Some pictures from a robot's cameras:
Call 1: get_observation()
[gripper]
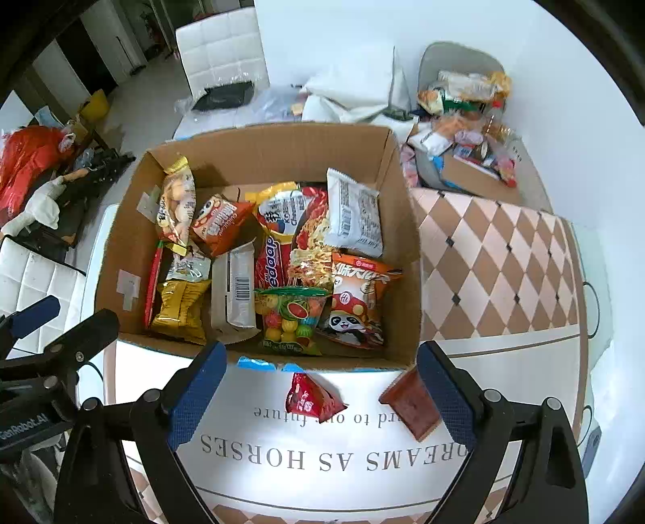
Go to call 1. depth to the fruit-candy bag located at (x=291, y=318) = 23 centimeters.
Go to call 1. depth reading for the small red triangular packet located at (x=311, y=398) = 23 centimeters.
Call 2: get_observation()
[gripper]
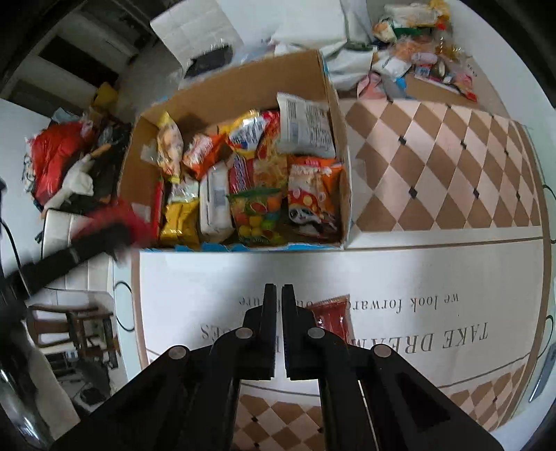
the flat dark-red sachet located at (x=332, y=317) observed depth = 26 centimeters.
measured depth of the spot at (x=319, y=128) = 25 centimeters.
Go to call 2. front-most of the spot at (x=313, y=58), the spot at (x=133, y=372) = The spot at (x=313, y=58).
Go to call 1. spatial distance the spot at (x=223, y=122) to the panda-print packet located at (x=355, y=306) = 91 centimeters.
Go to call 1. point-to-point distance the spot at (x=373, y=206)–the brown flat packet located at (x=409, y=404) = 24 centimeters.
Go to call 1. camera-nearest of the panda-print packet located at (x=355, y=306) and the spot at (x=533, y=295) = The panda-print packet located at (x=355, y=306).
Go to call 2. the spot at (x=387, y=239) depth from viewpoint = 25 centimeters.
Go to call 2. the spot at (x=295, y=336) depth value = 8 centimeters.
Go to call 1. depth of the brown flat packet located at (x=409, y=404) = 25 centimeters.
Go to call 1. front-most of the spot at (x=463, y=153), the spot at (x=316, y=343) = The spot at (x=316, y=343).
